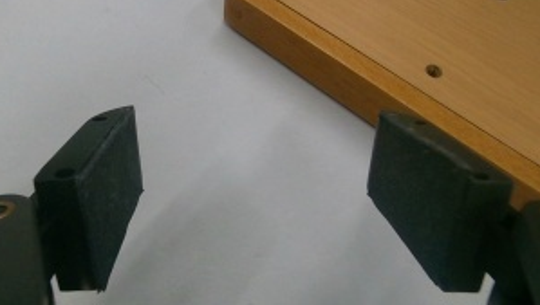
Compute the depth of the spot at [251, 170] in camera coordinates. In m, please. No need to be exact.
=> The estimated depth of the spot at [251, 170] from the camera is 0.14 m.
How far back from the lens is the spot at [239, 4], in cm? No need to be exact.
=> The spot at [239, 4] appears at a camera distance of 16 cm.
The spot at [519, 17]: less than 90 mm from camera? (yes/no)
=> no
